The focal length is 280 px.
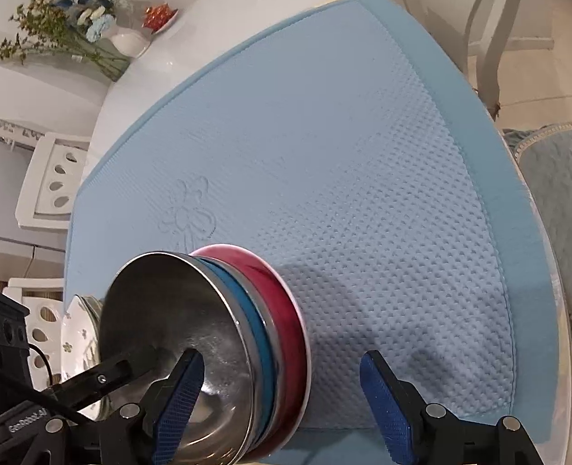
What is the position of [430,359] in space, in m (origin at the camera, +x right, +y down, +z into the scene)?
(0.087, 0.072, 0.138)

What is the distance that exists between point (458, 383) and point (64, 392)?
22.7 cm

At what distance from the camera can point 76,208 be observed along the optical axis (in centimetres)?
51.4

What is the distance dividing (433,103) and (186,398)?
238mm

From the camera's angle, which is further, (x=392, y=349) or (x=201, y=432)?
(x=392, y=349)

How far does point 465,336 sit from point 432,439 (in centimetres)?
10.1

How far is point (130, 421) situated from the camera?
2.25 inches

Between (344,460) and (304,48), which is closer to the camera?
(344,460)

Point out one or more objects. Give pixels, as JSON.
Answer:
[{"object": "white table", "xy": [203, 38]}]

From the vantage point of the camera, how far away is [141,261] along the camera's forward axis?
0.445 feet

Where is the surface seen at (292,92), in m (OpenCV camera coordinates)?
(0.007, -0.137, 0.249)

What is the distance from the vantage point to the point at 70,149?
2.213 feet

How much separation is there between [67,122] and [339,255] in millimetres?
1047

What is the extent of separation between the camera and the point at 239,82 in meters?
0.297

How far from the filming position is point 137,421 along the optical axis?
0.058 metres

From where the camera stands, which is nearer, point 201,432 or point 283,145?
point 201,432

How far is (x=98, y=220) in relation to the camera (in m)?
0.414

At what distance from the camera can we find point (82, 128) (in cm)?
76.3
